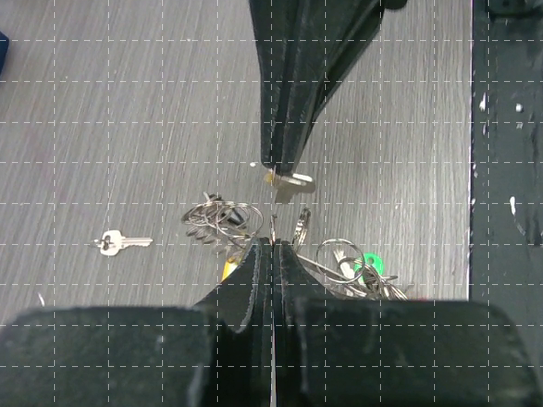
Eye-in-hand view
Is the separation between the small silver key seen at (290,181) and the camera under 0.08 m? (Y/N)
N
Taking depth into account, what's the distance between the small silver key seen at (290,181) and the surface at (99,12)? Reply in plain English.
Roughly 0.424 m in a straight line.
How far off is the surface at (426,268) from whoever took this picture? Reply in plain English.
Depth: 0.282 m.
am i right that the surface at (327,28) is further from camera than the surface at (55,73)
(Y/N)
N
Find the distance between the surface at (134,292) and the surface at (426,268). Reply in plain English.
Around 0.251 m.
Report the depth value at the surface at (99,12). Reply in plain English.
Looks like 0.440 m.
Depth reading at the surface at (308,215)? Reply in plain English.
Roughly 0.310 m.
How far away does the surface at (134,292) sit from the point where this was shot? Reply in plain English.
Estimated at 0.328 m.
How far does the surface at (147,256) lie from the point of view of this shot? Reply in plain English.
Its depth is about 0.336 m.
